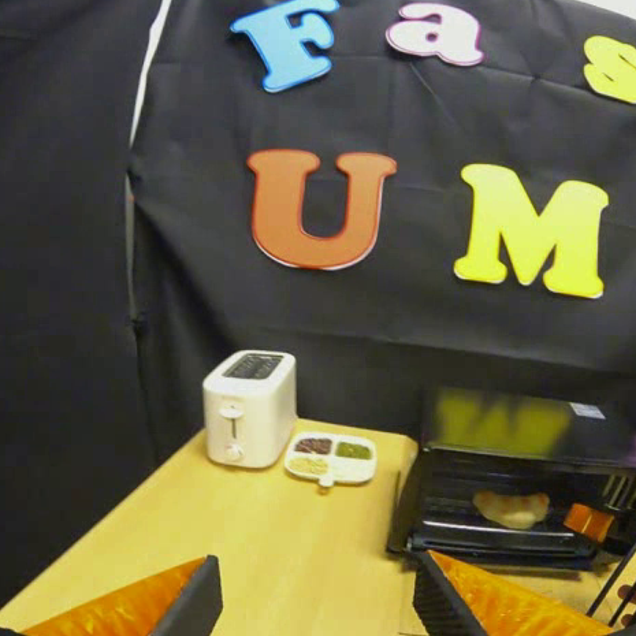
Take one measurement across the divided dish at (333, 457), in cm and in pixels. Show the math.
Real size: about 16.5 cm
Opposite edges: (284, 455), (377, 465)
Size in the image = sqrt((377 - 284)^2 + (465 - 455)^2) = 94 px
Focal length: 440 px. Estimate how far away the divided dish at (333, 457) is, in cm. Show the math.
Depth = focal length * real size / size in the image = 440 * 16.5 / 94 = 77.2 cm
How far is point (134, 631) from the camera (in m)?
0.087
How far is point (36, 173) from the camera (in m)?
0.569
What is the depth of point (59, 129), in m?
0.573
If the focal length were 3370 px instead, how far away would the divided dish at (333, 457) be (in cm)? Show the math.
Depth = focal length * real size / size in the image = 3370 * 16.5 / 94 = 591.5 cm
